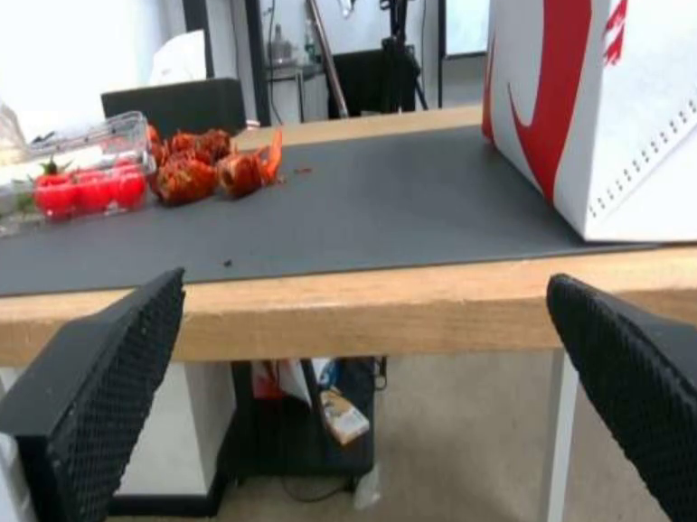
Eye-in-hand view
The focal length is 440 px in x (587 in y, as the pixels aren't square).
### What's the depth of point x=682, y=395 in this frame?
approx. 3.2in

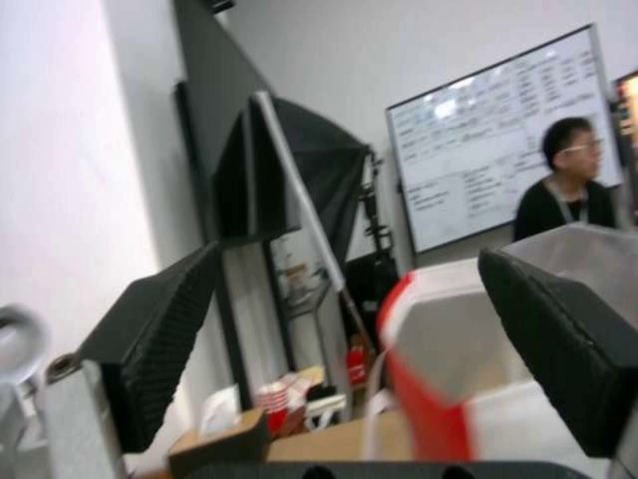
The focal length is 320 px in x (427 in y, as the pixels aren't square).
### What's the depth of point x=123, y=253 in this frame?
approx. 34.6in

